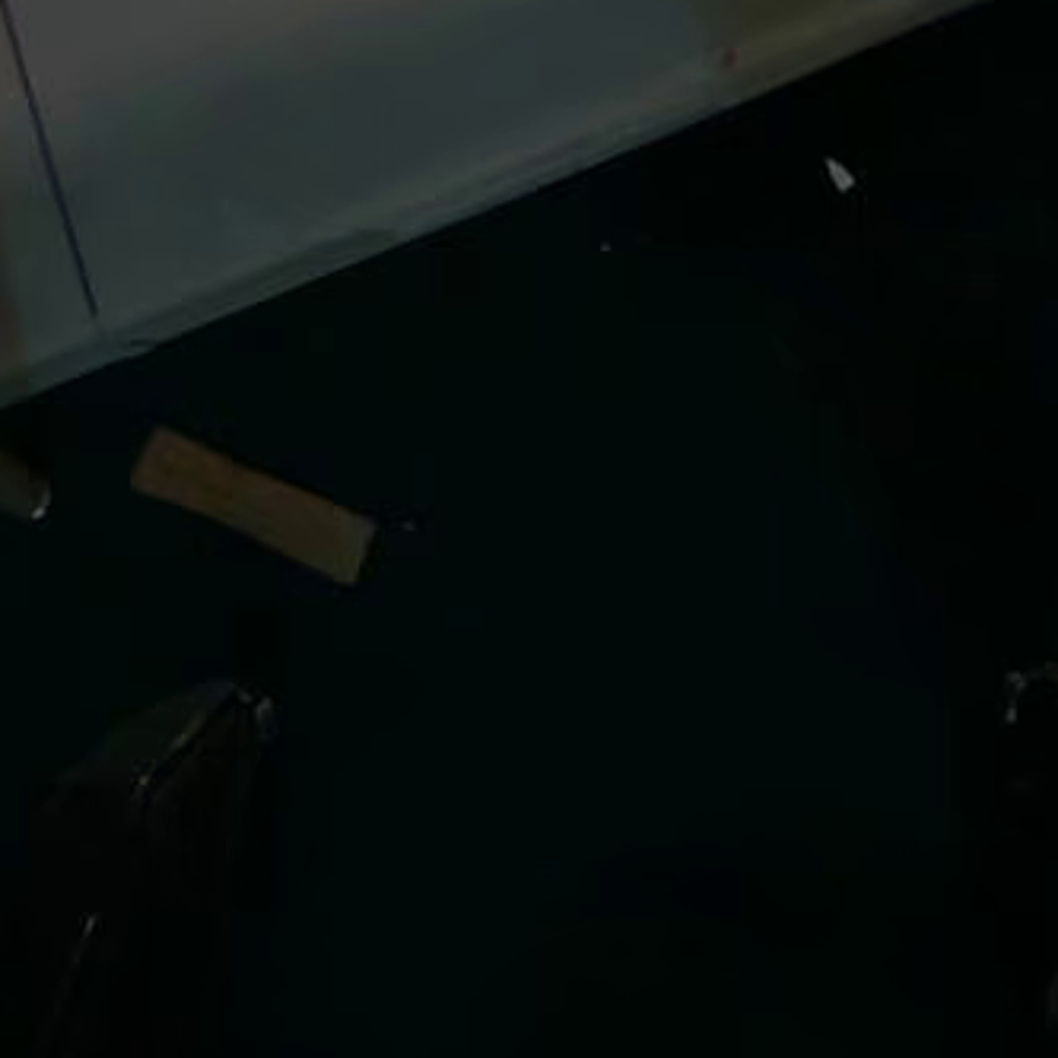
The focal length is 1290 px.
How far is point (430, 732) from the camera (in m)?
0.705
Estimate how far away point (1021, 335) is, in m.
0.647
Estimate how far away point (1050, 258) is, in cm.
64.3
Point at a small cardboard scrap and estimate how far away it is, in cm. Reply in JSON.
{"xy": [189, 474], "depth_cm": 73.0}
